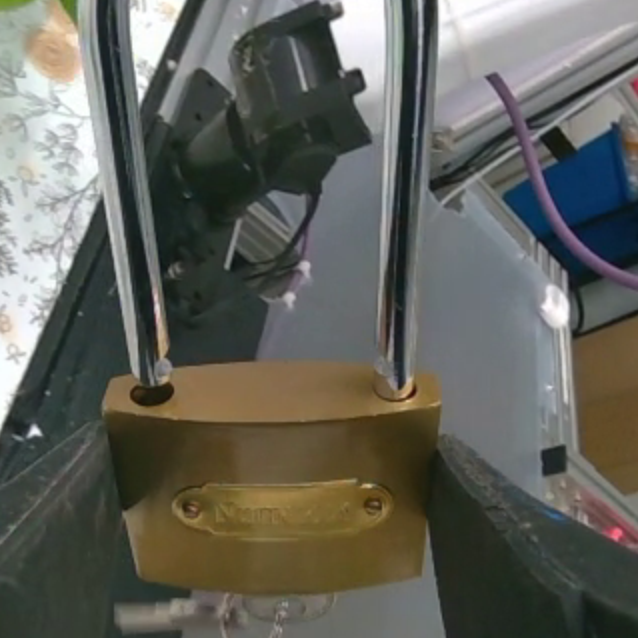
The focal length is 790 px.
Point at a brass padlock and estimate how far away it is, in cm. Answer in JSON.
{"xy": [273, 473], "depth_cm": 13.0}
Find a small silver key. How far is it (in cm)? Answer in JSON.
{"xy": [169, 619], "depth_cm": 39.9}
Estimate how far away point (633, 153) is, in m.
2.597
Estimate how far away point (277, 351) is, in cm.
55.0
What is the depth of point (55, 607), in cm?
9.7
